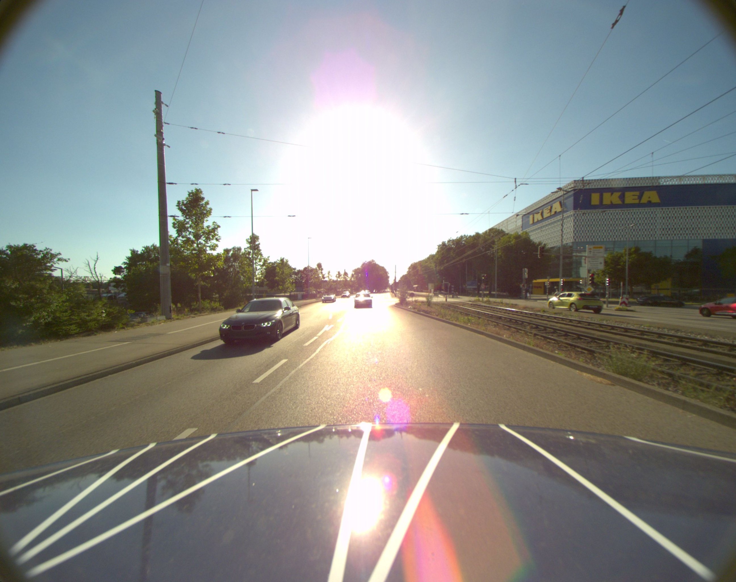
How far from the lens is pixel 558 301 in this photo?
1981 centimetres

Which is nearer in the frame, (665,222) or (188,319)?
(188,319)

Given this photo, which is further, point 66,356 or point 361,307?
point 361,307

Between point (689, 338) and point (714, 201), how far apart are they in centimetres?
10381

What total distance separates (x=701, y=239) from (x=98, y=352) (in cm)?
11554

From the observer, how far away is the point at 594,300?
57.4 ft

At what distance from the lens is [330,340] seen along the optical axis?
28.7 feet

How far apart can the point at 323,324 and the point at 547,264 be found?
224 feet

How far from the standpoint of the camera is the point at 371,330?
33.1ft

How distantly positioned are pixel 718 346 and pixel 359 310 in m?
17.8

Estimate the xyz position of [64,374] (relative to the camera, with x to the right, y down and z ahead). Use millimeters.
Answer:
(-6545, 1716, 5546)

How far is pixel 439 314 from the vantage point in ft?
48.0

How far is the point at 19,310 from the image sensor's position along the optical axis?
7504mm

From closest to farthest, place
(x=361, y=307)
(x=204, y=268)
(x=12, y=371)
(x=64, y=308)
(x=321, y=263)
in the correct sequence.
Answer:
1. (x=12, y=371)
2. (x=64, y=308)
3. (x=204, y=268)
4. (x=361, y=307)
5. (x=321, y=263)

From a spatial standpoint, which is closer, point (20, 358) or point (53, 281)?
point (20, 358)

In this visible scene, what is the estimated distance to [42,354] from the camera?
7.02 m

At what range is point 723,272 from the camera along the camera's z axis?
57.8 m

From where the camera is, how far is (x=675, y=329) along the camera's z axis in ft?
34.1

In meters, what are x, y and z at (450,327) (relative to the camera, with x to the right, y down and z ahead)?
(3.15, 1.30, 10.06)

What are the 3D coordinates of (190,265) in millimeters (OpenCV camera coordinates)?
(-12053, -1929, 17465)

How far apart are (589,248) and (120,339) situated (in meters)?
35.6

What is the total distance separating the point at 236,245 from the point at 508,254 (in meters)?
74.0

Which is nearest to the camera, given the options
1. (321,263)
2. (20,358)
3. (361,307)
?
(20,358)
